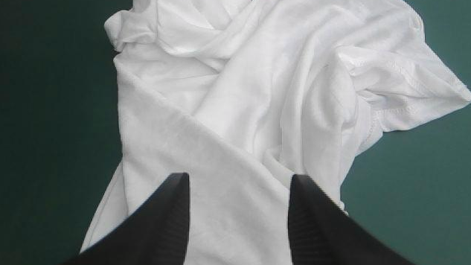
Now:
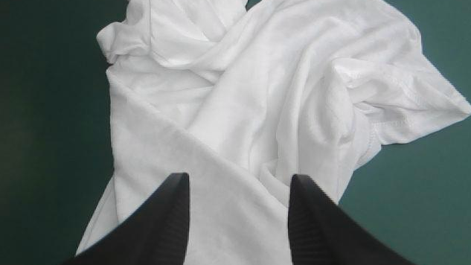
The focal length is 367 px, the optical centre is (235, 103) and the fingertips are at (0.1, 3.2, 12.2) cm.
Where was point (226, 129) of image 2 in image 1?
[231, 116]
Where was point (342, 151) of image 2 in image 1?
[344, 136]
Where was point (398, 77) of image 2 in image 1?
[400, 65]
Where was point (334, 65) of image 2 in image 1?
[337, 53]
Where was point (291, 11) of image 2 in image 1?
out of view
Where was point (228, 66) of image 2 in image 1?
[234, 54]
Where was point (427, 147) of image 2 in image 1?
[428, 134]
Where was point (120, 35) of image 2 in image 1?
[128, 23]
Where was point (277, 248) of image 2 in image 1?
[280, 230]
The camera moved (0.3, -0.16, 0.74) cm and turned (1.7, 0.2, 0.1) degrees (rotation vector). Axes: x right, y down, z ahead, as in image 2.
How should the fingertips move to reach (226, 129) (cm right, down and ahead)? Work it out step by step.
Match in image 1: (231, 116)
Lens distortion: small
With the camera's turn undone = (231, 116) rotated by (-1.7, -0.2, -0.1) degrees = (230, 127)
Disparity in x = 230 - 226 = 4 px, too small to triangulate
Depth ≈ 31.1 cm
Right of the camera = (x - centre x) * depth / focal length = (226 - 235) * 31.1 / 367 = -0.8 cm
Down from the camera = (y - centre y) * depth / focal length = (129 - 103) * 31.1 / 367 = 2.2 cm
Offset = (right, down, depth) - fingertips = (-0.8, 2.2, 31.1) - (0.1, 3.2, 12.2) = (-0.9, -1.0, 18.9) cm
Would the fingertips close on that exact spot? no
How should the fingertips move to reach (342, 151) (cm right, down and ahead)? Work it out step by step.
Match in image 1: (344, 136)
Lens distortion: small
With the camera's turn undone = (344, 136) rotated by (-1.7, -0.2, -0.1) degrees = (343, 147)
Disparity in y = 147 - 151 = -4 px, too small to triangulate
Depth ≈ 28.5 cm
Right of the camera = (x - centre x) * depth / focal length = (342 - 235) * 28.5 / 367 = 8.3 cm
Down from the camera = (y - centre y) * depth / focal length = (151 - 103) * 28.5 / 367 = 3.7 cm
Offset = (right, down, depth) - fingertips = (8.3, 3.7, 28.5) - (0.1, 3.2, 12.2) = (8.2, 0.5, 16.3) cm
Would the fingertips close on that exact spot? no
